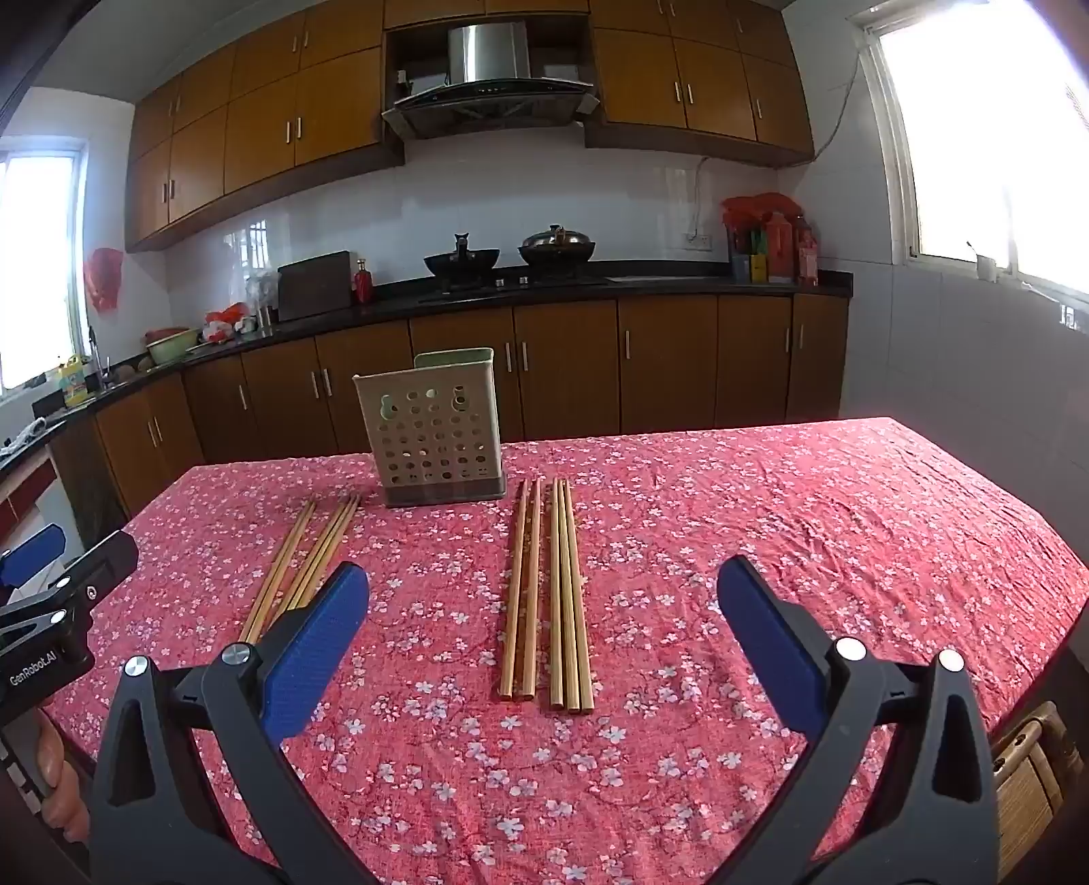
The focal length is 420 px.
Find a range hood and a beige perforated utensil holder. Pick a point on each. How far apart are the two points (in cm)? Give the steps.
Range hood: pixel (493, 90), depth: about 118.3 cm
Beige perforated utensil holder: pixel (433, 419), depth: about 38.2 cm
Difference across the image: about 132.9 cm
Depth difference = 118.3 - 38.2 = 80.1 cm
Distance = sqrt(difference across the image^2 + depth difference^2) = sqrt(132.9^2 + 80.1^2) = 155.2 cm
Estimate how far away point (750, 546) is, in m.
0.315
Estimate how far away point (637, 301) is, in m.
1.450
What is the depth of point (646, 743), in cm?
17.5
